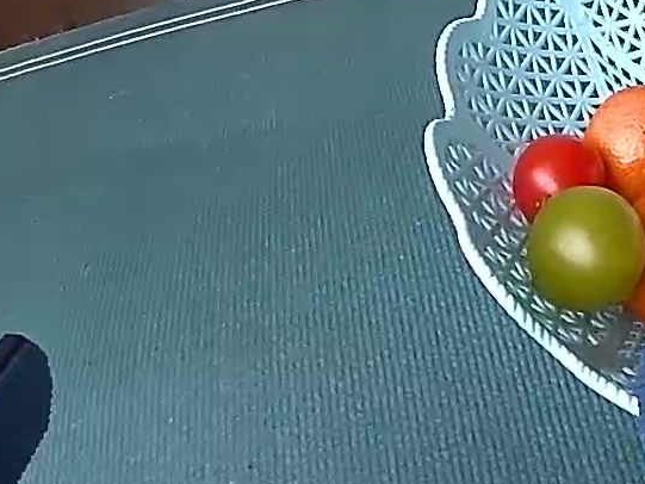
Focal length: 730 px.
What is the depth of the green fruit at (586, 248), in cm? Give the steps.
True size ≈ 2.9 cm
Edge pixels: (586, 186), (586, 310)
Size in pixels = 310 - 186 = 124 px
Distance from the camera = focal length * true size / size in pixels = 730 * 2.9 / 124 = 17.1 cm
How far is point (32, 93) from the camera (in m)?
0.374
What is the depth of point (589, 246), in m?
0.158
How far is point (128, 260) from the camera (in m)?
0.256
